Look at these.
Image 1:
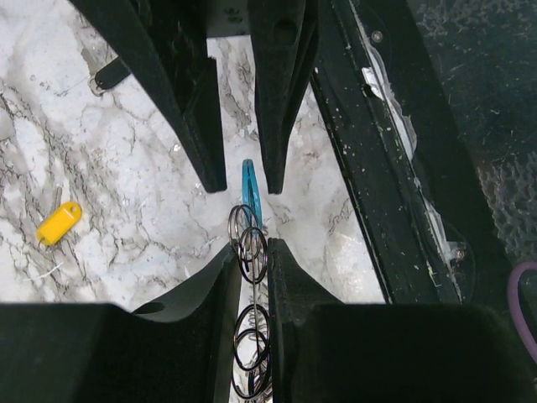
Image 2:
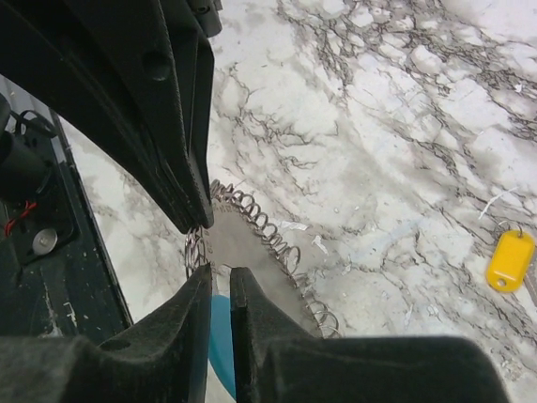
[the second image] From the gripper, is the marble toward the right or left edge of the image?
right

